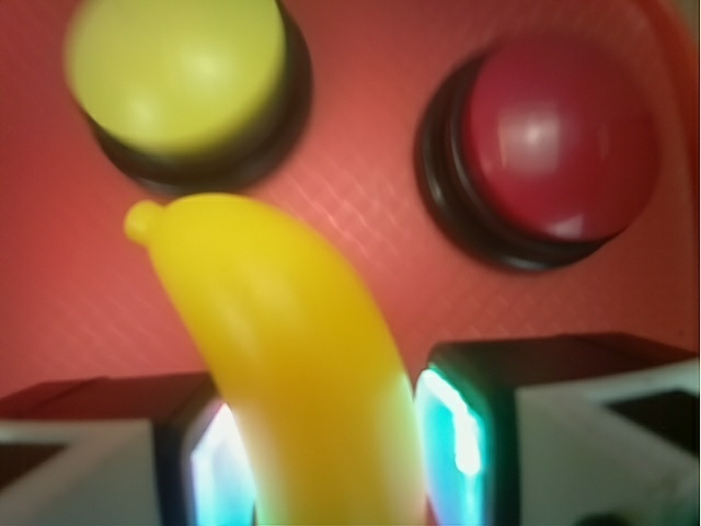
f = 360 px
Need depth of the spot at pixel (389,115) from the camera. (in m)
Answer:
Close to 0.146 metres.
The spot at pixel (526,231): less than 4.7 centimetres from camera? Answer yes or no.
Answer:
no
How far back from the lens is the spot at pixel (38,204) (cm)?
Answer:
Roughly 14.0 centimetres.
